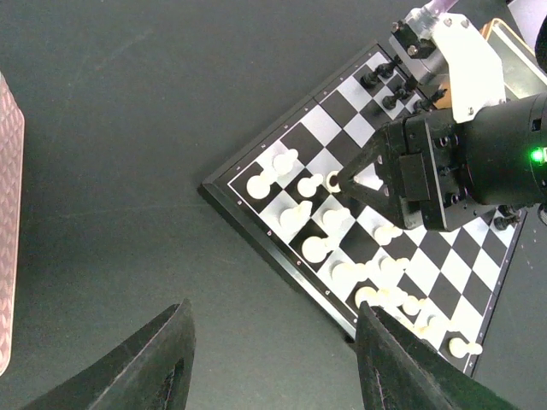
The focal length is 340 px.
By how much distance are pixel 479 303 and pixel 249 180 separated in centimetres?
25.1

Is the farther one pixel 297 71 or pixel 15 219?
pixel 297 71

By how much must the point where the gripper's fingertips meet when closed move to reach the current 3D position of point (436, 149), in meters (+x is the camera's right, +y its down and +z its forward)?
(0.085, -0.063, 0.082)

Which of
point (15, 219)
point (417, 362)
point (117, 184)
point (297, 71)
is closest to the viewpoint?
point (417, 362)

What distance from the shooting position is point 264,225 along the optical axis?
0.251m

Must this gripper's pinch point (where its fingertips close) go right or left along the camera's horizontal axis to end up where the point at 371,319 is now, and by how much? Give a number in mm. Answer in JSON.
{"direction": "right", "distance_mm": 23}

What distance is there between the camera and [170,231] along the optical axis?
23.8 cm

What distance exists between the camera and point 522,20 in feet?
2.117

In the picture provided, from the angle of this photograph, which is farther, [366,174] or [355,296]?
[366,174]

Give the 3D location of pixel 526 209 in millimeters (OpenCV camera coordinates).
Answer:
(327, 4, 430)

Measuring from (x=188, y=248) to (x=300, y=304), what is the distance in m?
0.096

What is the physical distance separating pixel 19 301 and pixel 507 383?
0.411 metres

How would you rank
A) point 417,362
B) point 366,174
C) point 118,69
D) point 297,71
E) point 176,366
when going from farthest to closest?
point 297,71
point 366,174
point 118,69
point 176,366
point 417,362

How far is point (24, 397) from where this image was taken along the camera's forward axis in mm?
179

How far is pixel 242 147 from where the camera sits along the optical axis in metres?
0.283

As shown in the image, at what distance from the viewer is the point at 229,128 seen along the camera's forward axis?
11.16 inches

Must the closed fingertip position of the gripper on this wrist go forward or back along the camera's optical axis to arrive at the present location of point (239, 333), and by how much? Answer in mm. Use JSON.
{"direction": "forward", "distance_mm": 139}

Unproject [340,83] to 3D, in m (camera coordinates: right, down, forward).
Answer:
(0.066, -0.124, 0.336)

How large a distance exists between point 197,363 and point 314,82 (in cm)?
27.6

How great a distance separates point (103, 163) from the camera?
233 mm

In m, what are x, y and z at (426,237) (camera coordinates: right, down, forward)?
(0.143, 0.029, 0.316)

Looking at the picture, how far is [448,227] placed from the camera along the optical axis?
0.594ft

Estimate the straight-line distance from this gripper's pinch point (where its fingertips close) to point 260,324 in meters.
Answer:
0.156

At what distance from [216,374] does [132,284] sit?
82mm

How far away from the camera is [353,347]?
266 millimetres

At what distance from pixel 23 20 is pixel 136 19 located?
0.262 ft

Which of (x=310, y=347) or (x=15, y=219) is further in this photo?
(x=310, y=347)
